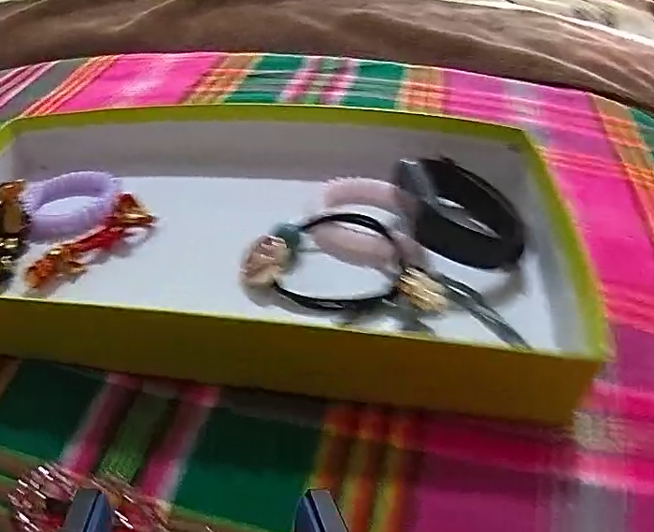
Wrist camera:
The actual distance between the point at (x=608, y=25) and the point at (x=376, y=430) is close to 40.6 in.
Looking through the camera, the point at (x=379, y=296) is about 8.1 in away.
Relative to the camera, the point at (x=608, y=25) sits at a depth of 35.7 in.
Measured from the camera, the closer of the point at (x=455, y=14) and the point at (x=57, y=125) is the point at (x=57, y=125).
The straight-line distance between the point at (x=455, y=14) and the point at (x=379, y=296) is 28.7 in.
